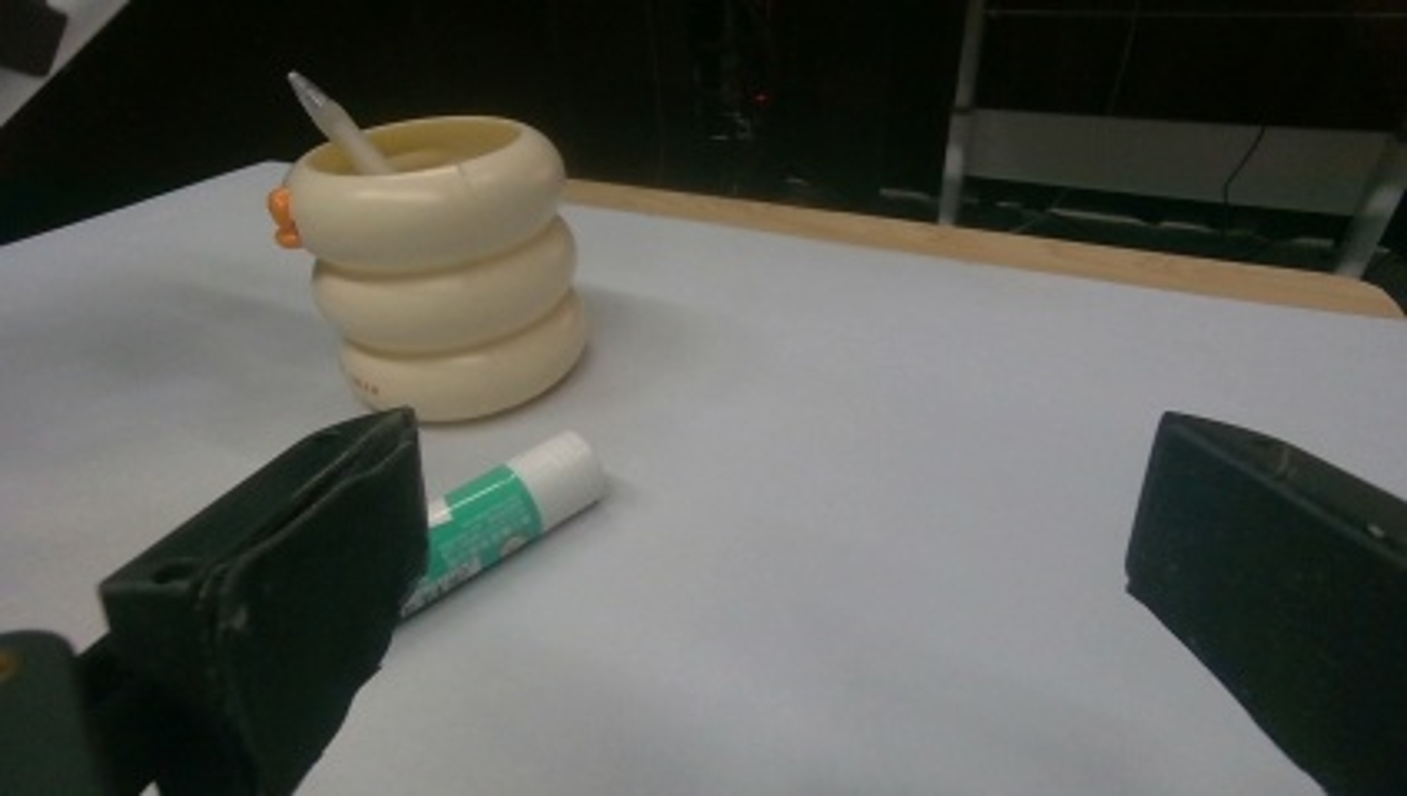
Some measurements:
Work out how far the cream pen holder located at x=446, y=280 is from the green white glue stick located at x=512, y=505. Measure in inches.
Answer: 3
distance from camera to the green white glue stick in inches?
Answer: 9
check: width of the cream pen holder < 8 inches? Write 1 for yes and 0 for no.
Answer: 1
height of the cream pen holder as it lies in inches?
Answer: 4
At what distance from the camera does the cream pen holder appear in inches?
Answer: 10
